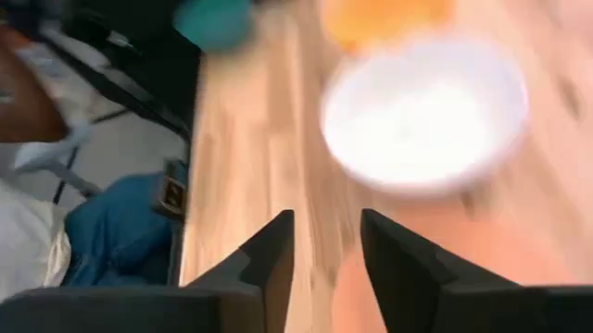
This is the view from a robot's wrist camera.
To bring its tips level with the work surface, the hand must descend twenty-four centimetres.
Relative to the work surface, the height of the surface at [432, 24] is zero centimetres.
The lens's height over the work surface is thirty-four centimetres.
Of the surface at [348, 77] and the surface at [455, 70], the surface at [348, 77] is higher.
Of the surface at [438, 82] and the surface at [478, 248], the surface at [478, 248] is lower.
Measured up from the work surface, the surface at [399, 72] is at seven centimetres.
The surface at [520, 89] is nine centimetres above the work surface.
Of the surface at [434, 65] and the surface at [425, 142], the surface at [434, 65] is higher.
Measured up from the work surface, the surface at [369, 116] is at five centimetres.
